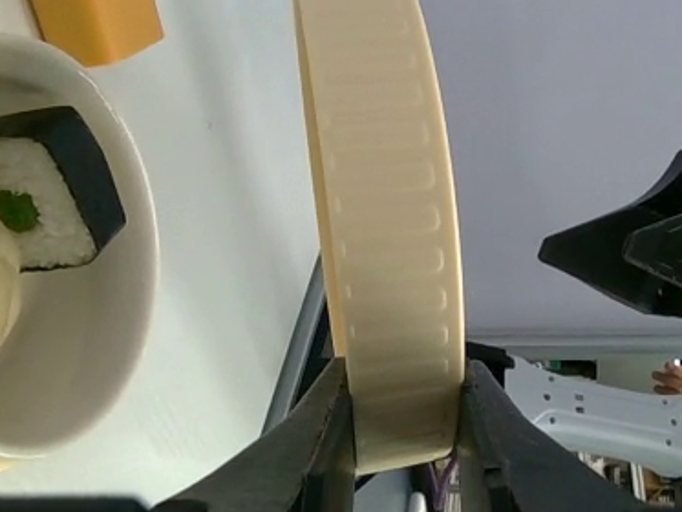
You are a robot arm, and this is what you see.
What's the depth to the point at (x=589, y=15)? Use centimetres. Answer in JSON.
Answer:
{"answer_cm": 65}
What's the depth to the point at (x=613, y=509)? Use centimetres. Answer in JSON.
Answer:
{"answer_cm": 7}
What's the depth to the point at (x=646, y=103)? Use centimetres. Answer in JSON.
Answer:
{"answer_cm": 69}
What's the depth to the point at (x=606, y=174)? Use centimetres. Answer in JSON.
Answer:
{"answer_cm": 75}
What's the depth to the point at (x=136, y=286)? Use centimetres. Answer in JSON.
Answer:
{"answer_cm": 24}
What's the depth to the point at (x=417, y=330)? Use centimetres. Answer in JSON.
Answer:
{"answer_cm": 12}
